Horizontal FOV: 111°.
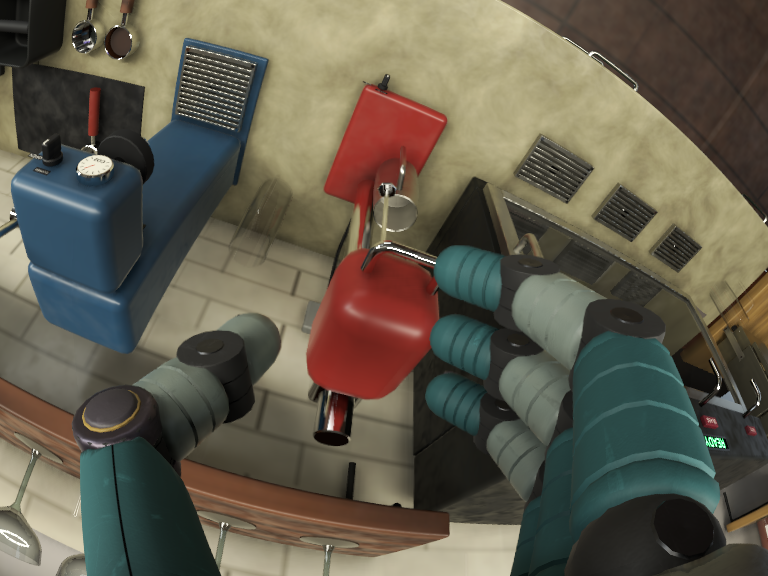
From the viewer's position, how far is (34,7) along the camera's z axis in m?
0.383

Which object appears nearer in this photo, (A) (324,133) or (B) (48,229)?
(B) (48,229)

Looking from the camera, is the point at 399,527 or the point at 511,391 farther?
the point at 399,527

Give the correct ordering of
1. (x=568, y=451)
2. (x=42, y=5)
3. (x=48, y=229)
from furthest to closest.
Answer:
(x=42, y=5), (x=48, y=229), (x=568, y=451)

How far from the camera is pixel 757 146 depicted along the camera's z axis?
1.360 m

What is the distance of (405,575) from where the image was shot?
0.497 metres

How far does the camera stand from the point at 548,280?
14.1 centimetres

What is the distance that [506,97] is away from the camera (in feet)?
2.063

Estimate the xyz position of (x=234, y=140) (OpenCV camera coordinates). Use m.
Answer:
(-0.279, -0.275, 0.671)

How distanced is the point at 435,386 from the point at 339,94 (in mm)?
599

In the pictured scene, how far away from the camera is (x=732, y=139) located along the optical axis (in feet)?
4.510

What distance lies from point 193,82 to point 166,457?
71.1 cm

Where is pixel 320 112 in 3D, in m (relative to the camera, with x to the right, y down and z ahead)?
(-0.116, -0.320, 0.669)

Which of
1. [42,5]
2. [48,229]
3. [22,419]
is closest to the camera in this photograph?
[22,419]

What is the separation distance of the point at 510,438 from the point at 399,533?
25.4 centimetres

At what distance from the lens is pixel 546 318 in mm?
131

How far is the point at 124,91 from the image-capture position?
2.018ft

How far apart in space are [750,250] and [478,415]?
46.99 inches

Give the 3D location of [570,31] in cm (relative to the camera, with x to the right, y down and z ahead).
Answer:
(72.9, -100.2, 120.7)

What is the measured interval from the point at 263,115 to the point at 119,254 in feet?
1.437

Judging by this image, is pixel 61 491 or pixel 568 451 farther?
pixel 61 491

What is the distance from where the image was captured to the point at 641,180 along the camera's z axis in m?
0.711

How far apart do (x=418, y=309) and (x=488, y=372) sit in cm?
15.1
